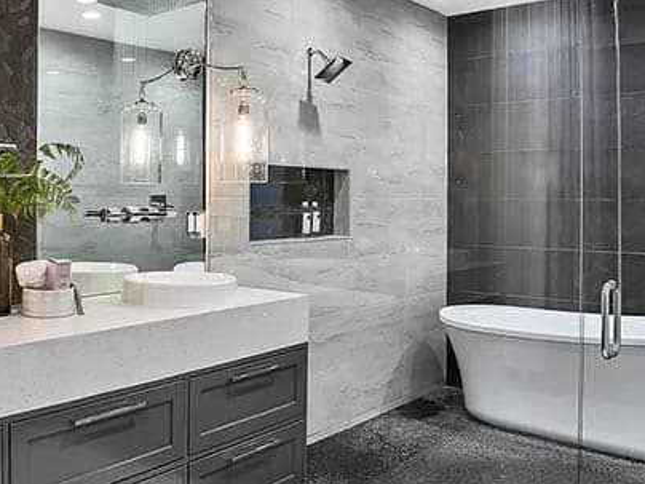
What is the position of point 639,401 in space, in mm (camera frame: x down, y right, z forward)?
(557, 1099, 2822)

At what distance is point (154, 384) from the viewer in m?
2.44

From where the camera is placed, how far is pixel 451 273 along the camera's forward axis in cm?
303

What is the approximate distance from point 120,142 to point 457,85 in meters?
1.37

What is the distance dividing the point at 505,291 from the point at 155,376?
4.34ft

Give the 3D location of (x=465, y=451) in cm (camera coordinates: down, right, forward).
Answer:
(80, 53, 300)

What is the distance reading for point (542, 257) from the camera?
2.80 meters

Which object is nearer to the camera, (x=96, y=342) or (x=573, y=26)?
(x=96, y=342)

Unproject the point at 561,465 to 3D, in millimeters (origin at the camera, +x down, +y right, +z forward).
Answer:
(780, 825, 2794)

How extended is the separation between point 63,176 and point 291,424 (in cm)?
133

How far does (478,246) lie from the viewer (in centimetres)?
295

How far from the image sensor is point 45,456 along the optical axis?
2109mm

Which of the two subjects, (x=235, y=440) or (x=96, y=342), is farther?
(x=235, y=440)

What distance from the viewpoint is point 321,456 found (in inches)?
134

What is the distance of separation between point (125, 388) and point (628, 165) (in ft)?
5.94

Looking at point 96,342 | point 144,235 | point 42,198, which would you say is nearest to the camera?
point 96,342

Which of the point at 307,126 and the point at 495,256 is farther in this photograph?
the point at 307,126

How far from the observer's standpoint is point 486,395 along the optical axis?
3.00m

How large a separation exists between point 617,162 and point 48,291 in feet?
6.40

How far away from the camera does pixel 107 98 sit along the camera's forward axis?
2993 millimetres

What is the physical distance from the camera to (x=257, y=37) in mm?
3491

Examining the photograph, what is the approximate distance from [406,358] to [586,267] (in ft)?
2.83

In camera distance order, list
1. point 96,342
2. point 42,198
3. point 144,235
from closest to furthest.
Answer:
point 96,342 < point 42,198 < point 144,235
